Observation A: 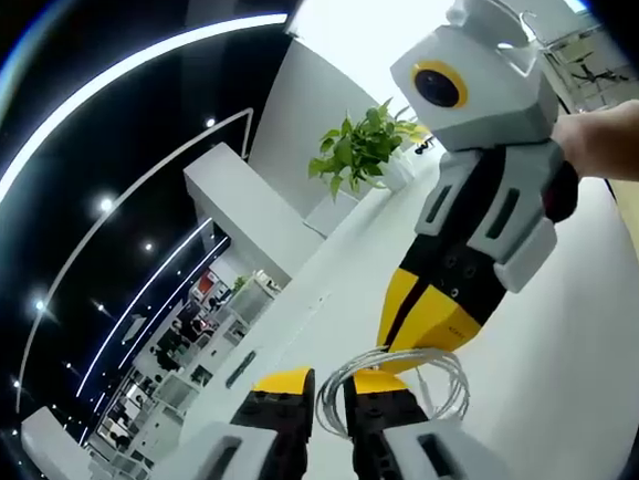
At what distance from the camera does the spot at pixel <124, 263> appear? It's 9.7 ft away.
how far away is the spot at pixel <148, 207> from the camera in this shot I'd estimate 9.1 ft.
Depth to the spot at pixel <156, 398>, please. Close to 5.0 ft.
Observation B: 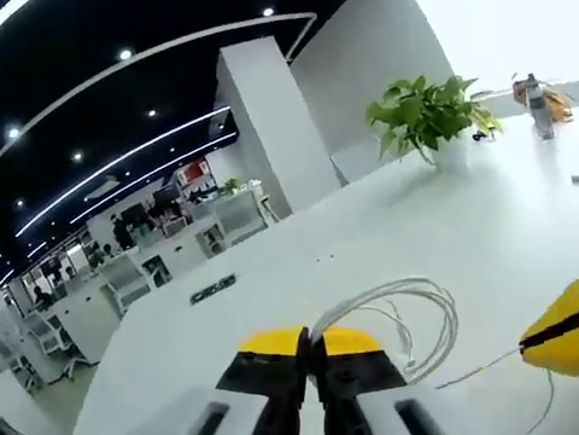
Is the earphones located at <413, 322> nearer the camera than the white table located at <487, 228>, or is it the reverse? the earphones
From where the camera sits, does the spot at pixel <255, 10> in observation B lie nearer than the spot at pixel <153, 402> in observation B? no
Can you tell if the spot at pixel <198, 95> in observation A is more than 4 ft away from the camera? yes
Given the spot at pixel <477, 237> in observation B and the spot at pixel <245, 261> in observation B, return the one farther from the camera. Probably the spot at pixel <245, 261> in observation B.
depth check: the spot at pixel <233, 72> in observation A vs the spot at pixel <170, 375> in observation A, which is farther The spot at pixel <233, 72> in observation A is deeper.
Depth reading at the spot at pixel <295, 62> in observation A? Depth: 6.9 ft.
